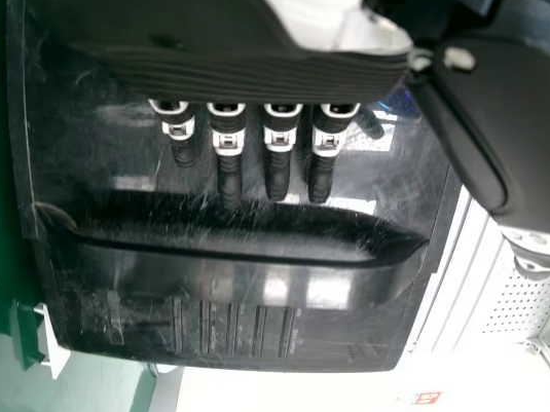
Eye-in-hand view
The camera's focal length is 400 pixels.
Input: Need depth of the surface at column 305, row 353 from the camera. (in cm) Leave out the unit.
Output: 23.8
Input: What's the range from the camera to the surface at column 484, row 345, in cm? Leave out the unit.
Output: 75.0
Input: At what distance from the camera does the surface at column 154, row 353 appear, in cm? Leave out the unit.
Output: 23.5
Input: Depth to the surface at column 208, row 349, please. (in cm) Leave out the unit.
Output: 23.3
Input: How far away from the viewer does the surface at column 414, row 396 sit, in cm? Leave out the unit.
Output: 86.7
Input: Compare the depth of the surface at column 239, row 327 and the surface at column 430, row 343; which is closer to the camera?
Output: surface at column 239, row 327
